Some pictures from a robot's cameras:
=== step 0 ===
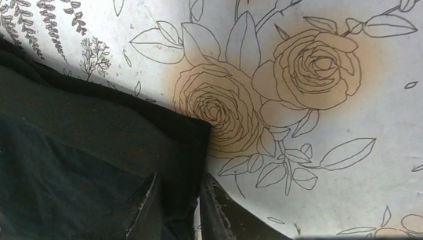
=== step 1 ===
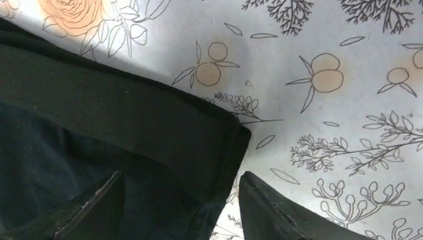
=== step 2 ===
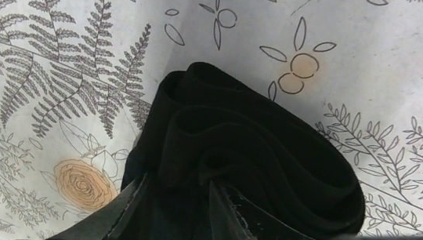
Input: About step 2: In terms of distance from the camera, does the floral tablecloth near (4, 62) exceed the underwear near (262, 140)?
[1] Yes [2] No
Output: 1
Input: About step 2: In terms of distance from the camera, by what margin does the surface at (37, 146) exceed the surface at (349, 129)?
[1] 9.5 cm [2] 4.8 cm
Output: 2
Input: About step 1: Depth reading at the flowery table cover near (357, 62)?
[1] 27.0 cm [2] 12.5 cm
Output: 2
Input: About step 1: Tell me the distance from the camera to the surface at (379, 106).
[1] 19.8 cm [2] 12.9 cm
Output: 2
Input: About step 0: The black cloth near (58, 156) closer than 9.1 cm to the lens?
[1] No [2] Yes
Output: 1
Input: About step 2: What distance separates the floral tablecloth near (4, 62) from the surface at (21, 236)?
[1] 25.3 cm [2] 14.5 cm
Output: 2
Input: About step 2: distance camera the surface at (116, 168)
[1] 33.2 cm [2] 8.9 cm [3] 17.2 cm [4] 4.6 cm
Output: 3
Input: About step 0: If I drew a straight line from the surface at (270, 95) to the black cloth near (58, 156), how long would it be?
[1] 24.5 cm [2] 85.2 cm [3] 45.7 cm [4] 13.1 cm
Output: 4
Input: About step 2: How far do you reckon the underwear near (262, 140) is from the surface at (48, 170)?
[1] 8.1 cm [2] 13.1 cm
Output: 2
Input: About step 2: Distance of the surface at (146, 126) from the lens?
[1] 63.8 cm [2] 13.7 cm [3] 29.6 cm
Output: 2
